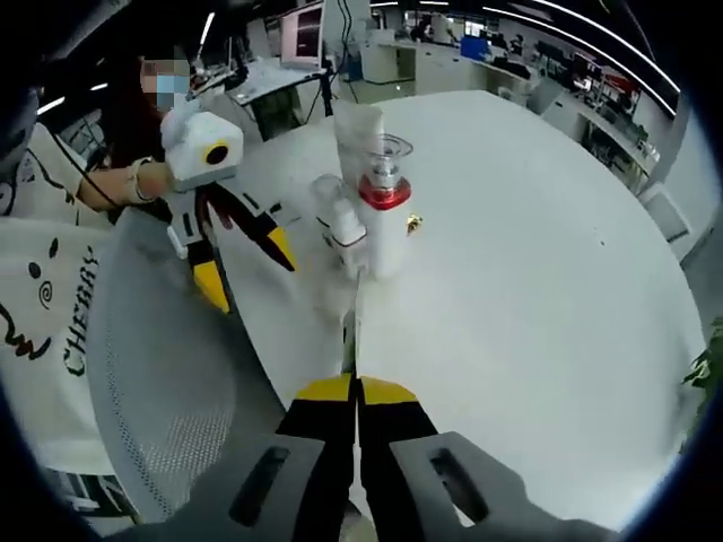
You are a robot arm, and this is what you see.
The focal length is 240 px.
the pump bottle located at (379, 204) range from camera - 18.6 cm
camera-to-round white table located at (542, 248) distance - 29.3 cm
pixel (479, 92) depth (from camera) - 74.4 cm
estimated 3D distance, the pump bottle located at (379, 204) to the round white table located at (542, 248) - 29.5 cm
estimated depth of pixel (209, 314) - 27.8 cm
